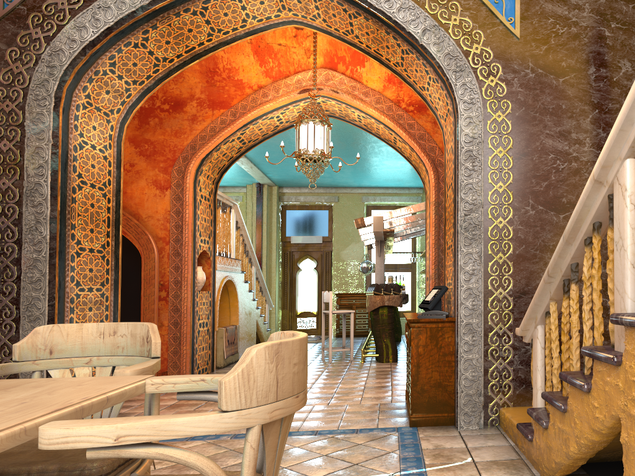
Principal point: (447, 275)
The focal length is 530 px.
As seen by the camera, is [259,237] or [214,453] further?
[259,237]

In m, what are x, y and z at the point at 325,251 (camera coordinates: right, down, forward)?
(-3.59, -0.72, 15.86)

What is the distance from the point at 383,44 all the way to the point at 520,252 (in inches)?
106

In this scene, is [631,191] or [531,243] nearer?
[631,191]

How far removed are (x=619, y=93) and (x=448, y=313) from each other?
2755 mm

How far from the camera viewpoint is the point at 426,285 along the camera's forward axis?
8.94 m

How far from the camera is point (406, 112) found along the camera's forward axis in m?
8.27

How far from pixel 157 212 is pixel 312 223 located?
806 centimetres

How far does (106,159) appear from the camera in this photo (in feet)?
18.1

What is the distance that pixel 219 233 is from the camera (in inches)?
375

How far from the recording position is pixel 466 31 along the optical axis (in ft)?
16.9

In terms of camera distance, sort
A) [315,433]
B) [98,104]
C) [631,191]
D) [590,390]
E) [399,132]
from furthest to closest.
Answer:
1. [399,132]
2. [98,104]
3. [315,433]
4. [590,390]
5. [631,191]

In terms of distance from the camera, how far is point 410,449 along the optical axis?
14.3 feet

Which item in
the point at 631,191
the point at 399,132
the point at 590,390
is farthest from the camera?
the point at 399,132

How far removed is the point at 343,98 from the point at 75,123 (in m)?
3.90

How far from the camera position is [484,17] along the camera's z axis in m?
5.16

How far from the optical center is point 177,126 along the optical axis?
790 cm

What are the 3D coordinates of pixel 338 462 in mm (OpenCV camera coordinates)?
(-790, 1429, 4037)

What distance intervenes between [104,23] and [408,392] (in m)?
4.53

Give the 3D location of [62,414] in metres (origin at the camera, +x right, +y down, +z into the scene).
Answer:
(-1.02, 0.37, 1.41)

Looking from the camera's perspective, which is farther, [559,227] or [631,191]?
[559,227]

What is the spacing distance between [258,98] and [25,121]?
366cm

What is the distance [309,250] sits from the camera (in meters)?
15.9
